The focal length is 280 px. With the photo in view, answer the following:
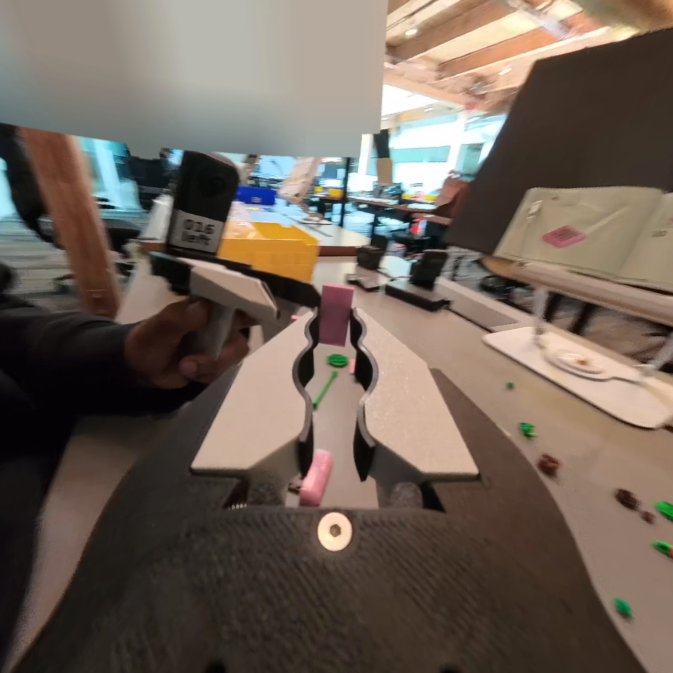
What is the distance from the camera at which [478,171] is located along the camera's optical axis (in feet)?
1.49

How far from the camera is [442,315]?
56.6 cm

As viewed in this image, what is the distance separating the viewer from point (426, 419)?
0.08 metres

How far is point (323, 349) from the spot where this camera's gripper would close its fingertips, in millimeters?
259

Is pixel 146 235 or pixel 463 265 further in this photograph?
pixel 463 265

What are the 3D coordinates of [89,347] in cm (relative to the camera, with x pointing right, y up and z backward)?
(-21.6, -1.0, -24.8)

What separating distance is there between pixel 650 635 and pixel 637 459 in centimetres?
17.4

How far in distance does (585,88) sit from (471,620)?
0.58 m

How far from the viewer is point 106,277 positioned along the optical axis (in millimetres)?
1651

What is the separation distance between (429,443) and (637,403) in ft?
1.54

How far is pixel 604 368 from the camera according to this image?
0.42m

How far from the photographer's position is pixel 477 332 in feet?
1.68

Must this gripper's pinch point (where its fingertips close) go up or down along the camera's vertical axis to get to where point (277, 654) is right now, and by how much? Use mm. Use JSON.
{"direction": "down", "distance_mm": 57}

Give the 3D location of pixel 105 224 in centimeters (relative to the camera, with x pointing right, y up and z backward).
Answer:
(-158.2, 76.9, -193.3)

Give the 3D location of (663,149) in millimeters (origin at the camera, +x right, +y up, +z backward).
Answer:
(360, 207, -312)

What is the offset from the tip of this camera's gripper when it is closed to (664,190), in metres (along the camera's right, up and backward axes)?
(0.356, 0.143, -0.153)

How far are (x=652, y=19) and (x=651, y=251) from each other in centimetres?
498.9

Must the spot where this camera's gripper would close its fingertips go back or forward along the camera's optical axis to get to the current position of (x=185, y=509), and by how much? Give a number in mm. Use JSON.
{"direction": "back", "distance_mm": 96}

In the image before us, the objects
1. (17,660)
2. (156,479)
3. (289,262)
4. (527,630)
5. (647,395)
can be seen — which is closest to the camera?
(527,630)

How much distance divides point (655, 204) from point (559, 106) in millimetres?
194

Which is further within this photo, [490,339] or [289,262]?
[289,262]

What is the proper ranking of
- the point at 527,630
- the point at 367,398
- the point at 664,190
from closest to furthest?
the point at 527,630, the point at 367,398, the point at 664,190

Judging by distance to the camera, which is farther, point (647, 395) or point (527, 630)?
point (647, 395)

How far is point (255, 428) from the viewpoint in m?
0.07

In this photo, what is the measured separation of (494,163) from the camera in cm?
43.8

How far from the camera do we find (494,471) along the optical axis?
6.4 centimetres

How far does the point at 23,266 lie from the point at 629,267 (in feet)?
11.97
